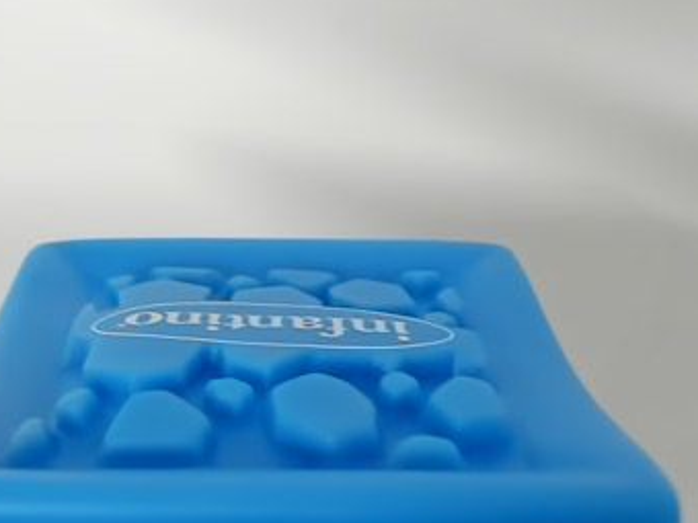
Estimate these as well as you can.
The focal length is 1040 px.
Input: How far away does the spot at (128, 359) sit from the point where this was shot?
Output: 3.4in.
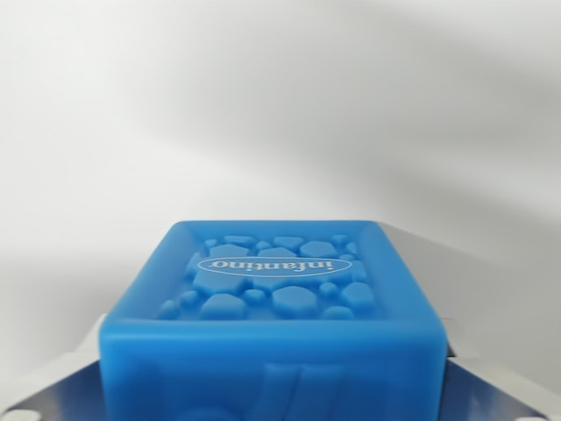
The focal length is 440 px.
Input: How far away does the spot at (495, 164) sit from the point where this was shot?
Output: 4.4in.
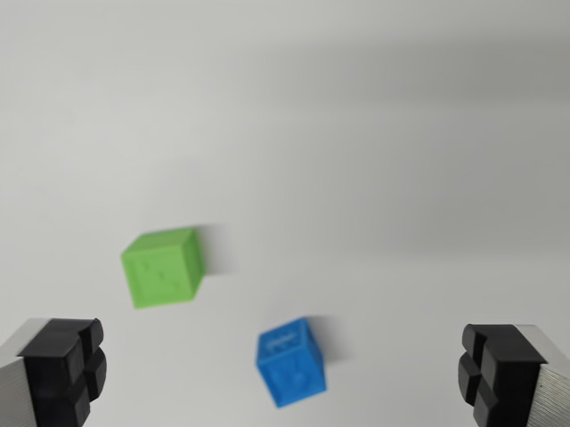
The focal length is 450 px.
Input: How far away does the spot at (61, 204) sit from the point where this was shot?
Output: 17.2in.
